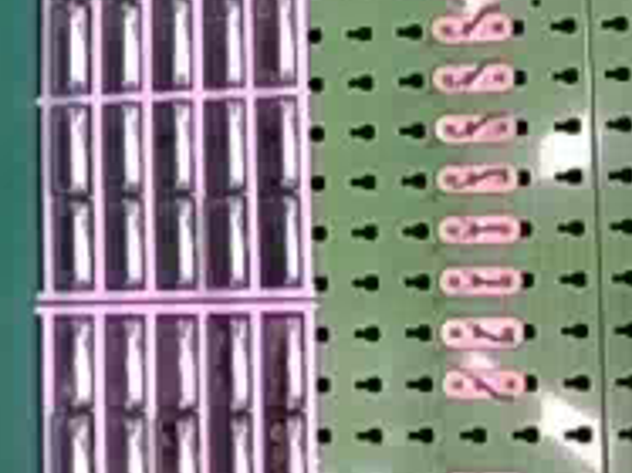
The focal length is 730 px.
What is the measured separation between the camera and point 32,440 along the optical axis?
1.844 ft

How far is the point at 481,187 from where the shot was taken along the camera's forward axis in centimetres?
73.4

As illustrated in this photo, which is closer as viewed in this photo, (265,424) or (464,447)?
(265,424)

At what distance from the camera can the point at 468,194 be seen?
734mm

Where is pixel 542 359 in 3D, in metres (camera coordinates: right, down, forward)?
(0.217, 0.119, 0.732)

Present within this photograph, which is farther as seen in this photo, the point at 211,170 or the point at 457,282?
the point at 457,282

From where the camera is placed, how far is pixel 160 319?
0.577 metres

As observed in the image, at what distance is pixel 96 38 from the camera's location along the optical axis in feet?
1.897

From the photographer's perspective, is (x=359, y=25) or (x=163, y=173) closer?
(x=163, y=173)

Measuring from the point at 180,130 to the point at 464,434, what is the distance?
407 millimetres

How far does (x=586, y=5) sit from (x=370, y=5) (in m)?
0.211

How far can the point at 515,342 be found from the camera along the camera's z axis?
73.1 cm

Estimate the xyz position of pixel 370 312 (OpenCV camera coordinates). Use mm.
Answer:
(51, 75, 731)

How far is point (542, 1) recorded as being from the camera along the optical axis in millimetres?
740

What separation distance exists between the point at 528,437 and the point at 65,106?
1.757 feet

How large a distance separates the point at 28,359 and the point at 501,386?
17.41 inches

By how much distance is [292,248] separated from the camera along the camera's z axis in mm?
574

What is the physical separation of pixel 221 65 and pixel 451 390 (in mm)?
383

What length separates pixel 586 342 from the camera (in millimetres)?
732

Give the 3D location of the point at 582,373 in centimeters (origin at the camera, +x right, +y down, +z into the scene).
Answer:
(25.5, 13.2, 73.2)

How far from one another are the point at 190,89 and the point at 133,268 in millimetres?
152
